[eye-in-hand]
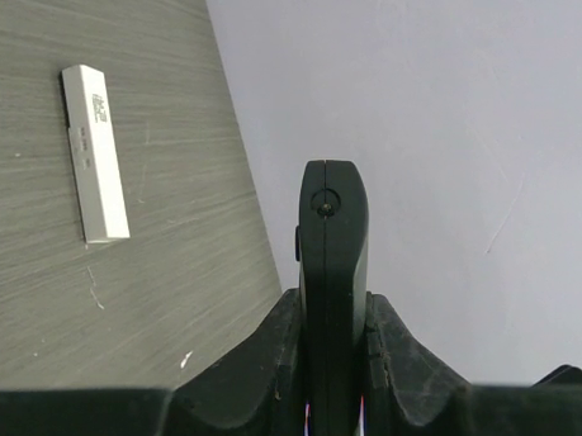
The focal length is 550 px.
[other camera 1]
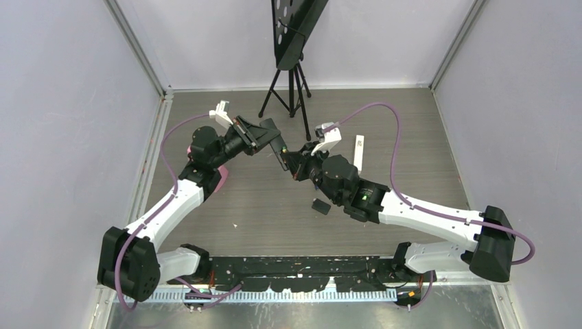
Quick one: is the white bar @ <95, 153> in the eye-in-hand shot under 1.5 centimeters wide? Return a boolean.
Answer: False
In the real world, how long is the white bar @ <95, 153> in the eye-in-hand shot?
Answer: About 15.3 centimeters
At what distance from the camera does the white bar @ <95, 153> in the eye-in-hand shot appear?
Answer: About 46.1 centimeters
